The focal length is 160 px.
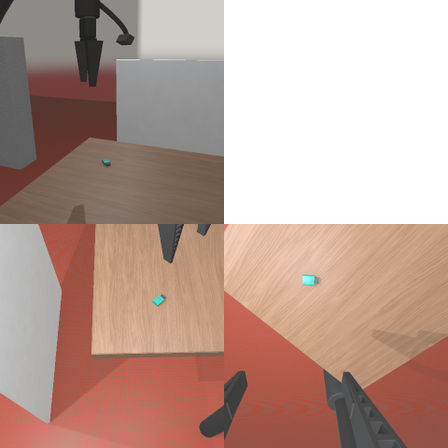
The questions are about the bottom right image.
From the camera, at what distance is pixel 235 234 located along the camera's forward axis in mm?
268

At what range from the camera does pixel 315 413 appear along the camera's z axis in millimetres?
2004

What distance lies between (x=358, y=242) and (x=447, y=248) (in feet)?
0.584

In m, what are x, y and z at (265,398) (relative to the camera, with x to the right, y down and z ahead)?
(-0.844, 0.740, 1.750)

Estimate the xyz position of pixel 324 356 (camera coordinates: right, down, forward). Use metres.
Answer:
(-0.034, 0.056, 0.435)

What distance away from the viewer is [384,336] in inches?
17.08

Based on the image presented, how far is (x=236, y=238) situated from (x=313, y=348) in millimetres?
293

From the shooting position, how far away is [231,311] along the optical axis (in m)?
1.210

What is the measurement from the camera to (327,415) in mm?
2046

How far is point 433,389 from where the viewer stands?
2041mm

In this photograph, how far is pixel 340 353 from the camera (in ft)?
1.437

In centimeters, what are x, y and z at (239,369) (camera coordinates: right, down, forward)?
(-101.9, 35.3, 150.1)

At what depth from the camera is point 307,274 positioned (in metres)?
0.326

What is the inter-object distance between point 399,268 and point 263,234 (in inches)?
11.05

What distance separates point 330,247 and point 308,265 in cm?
5.4

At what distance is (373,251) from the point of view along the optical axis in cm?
32.9
